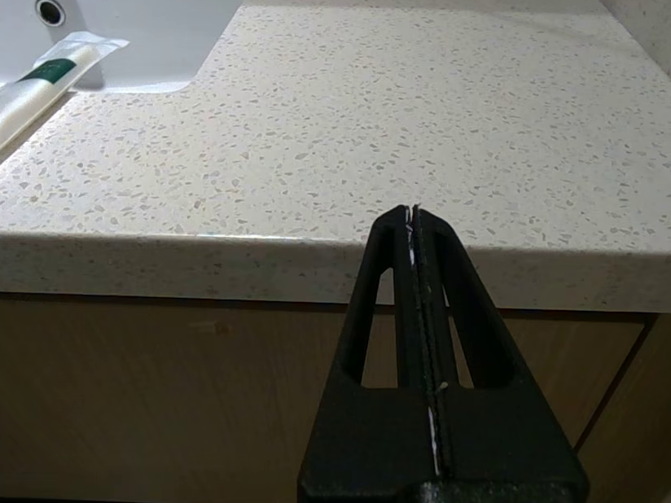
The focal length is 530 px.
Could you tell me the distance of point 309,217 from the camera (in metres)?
0.23

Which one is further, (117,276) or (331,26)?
(331,26)

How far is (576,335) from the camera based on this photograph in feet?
0.90

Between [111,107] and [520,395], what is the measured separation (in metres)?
0.30

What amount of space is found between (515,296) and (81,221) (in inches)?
7.62

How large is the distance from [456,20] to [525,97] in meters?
0.13

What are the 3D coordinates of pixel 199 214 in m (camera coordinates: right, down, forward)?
(-0.060, -0.017, 0.237)

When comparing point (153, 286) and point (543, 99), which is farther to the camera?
point (543, 99)

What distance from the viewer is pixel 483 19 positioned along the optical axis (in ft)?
1.34

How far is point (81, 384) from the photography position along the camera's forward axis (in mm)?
330

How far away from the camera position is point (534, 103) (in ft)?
1.00

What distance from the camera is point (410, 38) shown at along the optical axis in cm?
37.9

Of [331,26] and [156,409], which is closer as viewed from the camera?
[156,409]

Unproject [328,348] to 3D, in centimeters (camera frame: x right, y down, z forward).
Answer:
(-0.4, 5.2, 28.5)

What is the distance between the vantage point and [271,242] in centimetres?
22.5

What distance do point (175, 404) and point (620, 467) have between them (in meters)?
0.33

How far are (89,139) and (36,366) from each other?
138 mm

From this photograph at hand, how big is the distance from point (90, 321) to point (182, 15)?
44.1 cm

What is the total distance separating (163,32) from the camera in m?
0.62

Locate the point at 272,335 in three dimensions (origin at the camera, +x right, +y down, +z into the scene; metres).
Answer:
(-0.033, 0.044, 0.282)

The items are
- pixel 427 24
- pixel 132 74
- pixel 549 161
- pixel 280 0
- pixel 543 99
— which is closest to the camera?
pixel 549 161

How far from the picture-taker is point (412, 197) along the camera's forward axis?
0.24 metres

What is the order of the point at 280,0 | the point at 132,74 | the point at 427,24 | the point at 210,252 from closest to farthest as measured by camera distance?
the point at 210,252 → the point at 427,24 → the point at 280,0 → the point at 132,74
